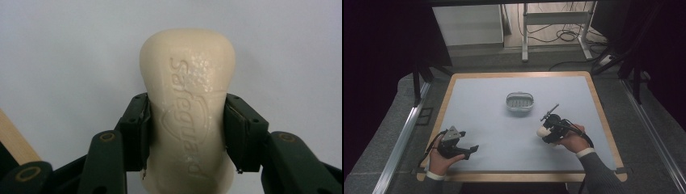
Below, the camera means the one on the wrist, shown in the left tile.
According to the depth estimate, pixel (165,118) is 80 mm from the camera.
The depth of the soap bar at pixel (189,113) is 79 mm.
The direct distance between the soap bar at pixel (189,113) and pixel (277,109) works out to 110 mm.
